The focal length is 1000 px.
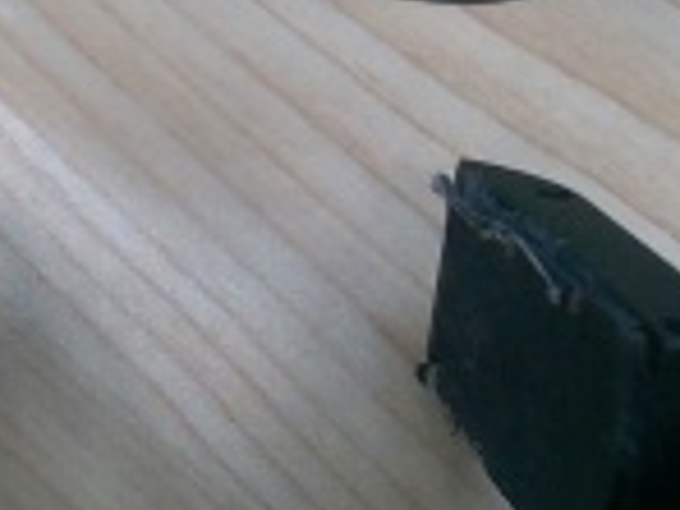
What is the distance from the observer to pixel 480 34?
137 millimetres

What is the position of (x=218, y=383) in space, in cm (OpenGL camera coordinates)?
(-1.3, -1.4, -10.9)

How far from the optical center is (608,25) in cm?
14.1

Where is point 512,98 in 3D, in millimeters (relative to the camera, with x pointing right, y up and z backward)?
(21, 20, -133)

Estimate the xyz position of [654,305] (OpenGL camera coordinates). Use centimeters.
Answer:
(2.0, -0.3, -7.2)

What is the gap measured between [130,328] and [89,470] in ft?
0.054

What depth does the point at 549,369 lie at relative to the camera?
0.079 m

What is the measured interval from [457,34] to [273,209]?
3.6cm

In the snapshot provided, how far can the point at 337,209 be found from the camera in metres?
0.122

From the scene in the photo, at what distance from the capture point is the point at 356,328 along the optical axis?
115mm

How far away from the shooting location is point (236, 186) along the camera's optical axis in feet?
0.395

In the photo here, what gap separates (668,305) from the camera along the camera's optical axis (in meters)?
0.073

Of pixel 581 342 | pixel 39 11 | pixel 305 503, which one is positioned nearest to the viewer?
pixel 581 342

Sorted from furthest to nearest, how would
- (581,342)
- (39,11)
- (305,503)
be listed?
(39,11) > (305,503) > (581,342)

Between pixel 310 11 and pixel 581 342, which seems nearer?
pixel 581 342

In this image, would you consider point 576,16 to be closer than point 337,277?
No

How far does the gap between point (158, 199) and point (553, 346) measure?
0.055 m

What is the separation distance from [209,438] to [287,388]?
0.010 metres

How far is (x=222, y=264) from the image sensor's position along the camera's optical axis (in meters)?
0.116

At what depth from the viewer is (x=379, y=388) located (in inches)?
4.44

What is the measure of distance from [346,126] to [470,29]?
2.3cm
